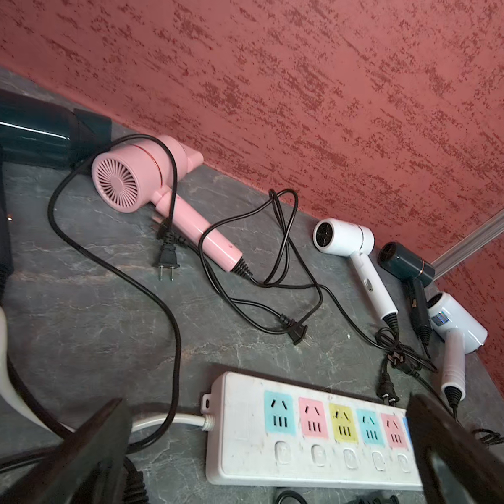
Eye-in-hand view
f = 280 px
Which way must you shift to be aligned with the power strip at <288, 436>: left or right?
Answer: Should be right.
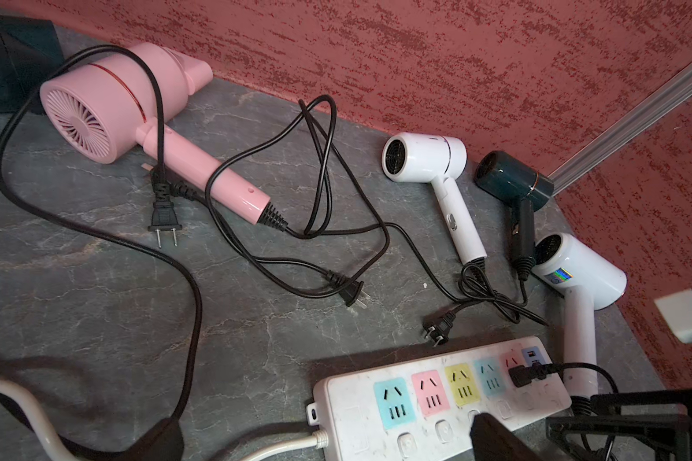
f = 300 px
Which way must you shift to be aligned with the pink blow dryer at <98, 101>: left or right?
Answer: Should be left.
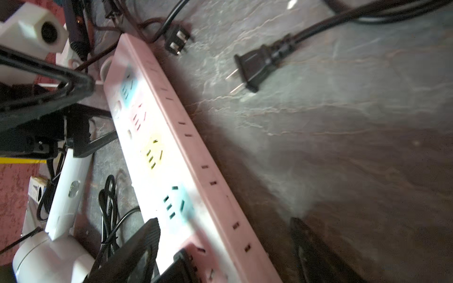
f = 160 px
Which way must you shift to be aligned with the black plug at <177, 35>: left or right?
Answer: Should be left.
